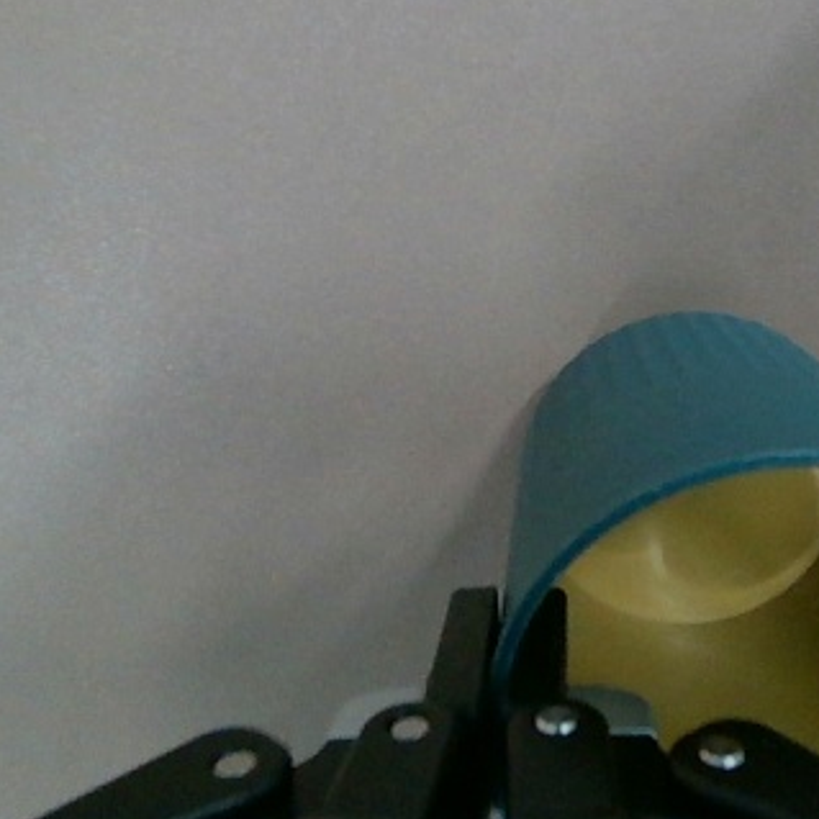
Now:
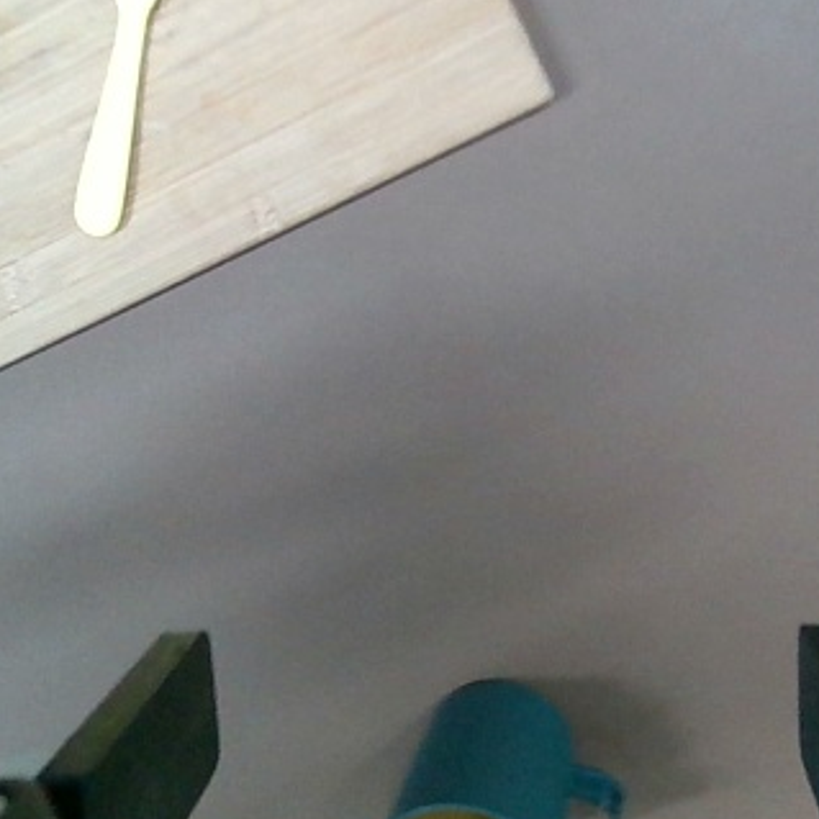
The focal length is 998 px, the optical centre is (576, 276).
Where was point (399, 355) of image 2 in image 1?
[39, 163]
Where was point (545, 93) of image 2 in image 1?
out of view
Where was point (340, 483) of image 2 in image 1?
[57, 470]
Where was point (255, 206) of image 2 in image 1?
out of view
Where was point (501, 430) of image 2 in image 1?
[310, 222]
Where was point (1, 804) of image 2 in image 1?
on the gripper
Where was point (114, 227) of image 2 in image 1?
out of view
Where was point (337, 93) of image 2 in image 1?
out of view
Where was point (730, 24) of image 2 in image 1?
out of view
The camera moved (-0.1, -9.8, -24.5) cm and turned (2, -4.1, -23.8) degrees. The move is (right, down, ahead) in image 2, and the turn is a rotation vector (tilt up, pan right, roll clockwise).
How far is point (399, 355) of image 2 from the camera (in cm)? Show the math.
In image 1: (39, 163)
Lens distortion: small
With the camera's turn undone = (39, 163) rotated by (-2, 4.1, 23.8) degrees = (209, 16)
Shift in y = 16 - 355 = -339 px
Pixels from centre = 16 - 276 = -260 px
Depth = (focal length × move down - pixels from centre × move ahead) / shift = (998 × (-9.8) - (-260) × (-24.5)) / (-339) = (-9780.4 - 6370) / (-339) = -16150.4 / (-339) = 47.6 cm
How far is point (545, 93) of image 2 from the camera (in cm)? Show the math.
In image 1: out of view, so can't triangulate
Estimated depth ≈ 42.8 cm
